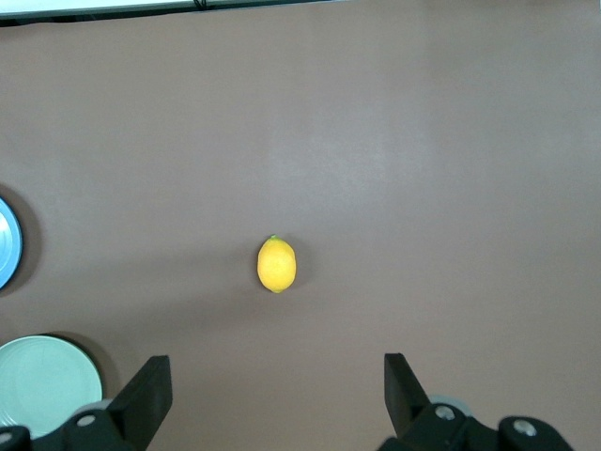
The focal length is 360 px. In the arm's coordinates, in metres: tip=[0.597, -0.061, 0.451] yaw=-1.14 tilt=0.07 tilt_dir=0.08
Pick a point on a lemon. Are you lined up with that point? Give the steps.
Lemon: at (276, 265)
Spot straight below the gripper: (287, 252)
Error right in the picture ≈ -0.017 m
Error up in the picture ≈ -0.018 m
Picture right, in the arm's axes = (cos(yaw), sin(yaw)) = (cos(-1.14), sin(-1.14)) = (0.418, -0.909)
Picture up, in the arm's axes = (-sin(yaw), cos(yaw)) = (0.909, 0.418)
Move = error right * picture right + error up * picture up = -0.017 * (0.418, -0.909) + (-0.018) * (0.909, 0.418) = (-0.023, 0.008) m
Goal = tip + move = (0.597, -0.061) + (-0.023, 0.008) = (0.574, -0.053) m
Distance to move = sqrt((-0.023)^2 + 0.008^2) = 0.024 m
Lined up (within 0.02 m)? 0.024 >= 0.02, so no
